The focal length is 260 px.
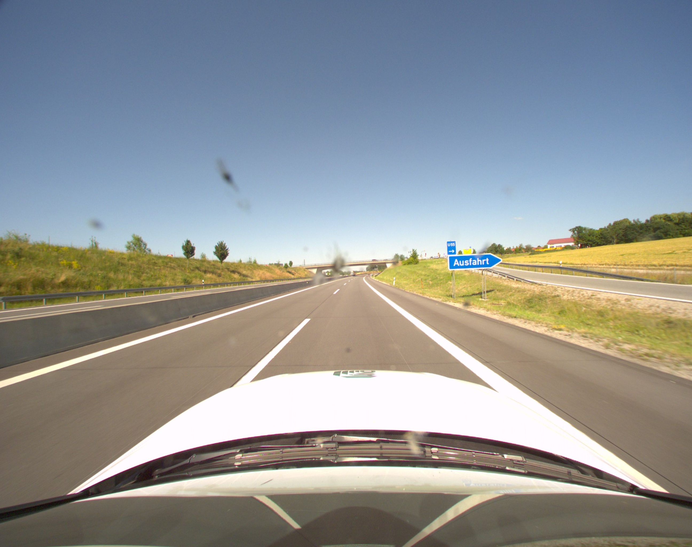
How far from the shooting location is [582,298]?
11026mm

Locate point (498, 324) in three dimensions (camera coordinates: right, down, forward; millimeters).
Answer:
(4296, 1491, 7522)

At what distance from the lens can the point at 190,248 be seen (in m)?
44.1

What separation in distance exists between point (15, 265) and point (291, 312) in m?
27.7

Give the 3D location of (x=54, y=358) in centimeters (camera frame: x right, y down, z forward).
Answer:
(-559, 162, 489)

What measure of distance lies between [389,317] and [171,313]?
7531mm

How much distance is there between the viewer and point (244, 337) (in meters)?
6.22

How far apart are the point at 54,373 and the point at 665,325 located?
1363cm

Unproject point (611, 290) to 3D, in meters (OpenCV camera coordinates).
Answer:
(11.93, 0.85, 11.84)

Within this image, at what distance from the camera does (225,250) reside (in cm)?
5491

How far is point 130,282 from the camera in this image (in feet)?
93.6

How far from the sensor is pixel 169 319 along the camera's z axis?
8.67 metres

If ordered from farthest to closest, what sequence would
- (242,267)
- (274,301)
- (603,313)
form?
1. (242,267)
2. (274,301)
3. (603,313)

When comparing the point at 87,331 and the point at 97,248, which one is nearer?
the point at 87,331

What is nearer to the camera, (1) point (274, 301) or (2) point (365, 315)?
(2) point (365, 315)

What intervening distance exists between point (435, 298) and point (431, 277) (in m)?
23.4

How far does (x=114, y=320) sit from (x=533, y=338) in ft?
34.3

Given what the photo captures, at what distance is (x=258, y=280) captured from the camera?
63.1 m

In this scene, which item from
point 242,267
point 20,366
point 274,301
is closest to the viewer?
point 20,366

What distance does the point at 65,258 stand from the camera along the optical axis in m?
26.3

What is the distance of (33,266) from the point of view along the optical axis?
73.4 ft

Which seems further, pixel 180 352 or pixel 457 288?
pixel 457 288

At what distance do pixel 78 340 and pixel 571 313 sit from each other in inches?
600
